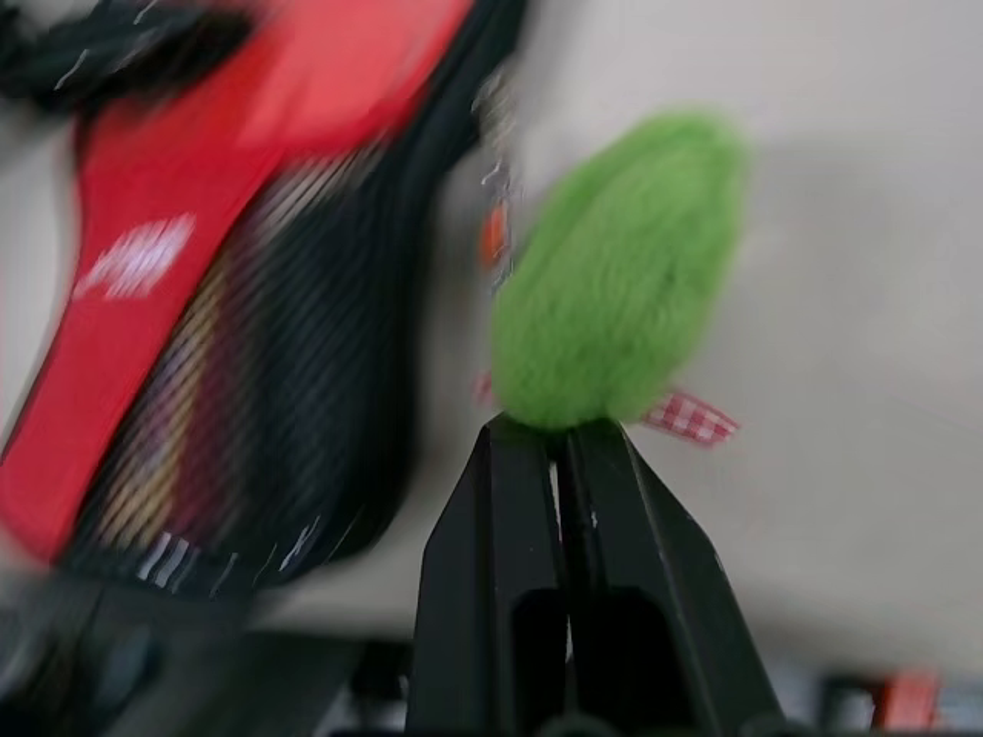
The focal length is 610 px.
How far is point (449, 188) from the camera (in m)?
0.157
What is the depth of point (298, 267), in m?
0.148
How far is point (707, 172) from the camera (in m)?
0.082
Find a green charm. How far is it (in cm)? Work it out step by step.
Pixel: (616, 275)
Opposite edges: (534, 225), (707, 316)
Size in pixels = √((707 − 534)² + (316 − 225)²) = 195 px
Real size ≈ 2.7 cm
Depth = focal length × real size / size in pixels = 610 × 2.7 / 195 = 8.4 cm
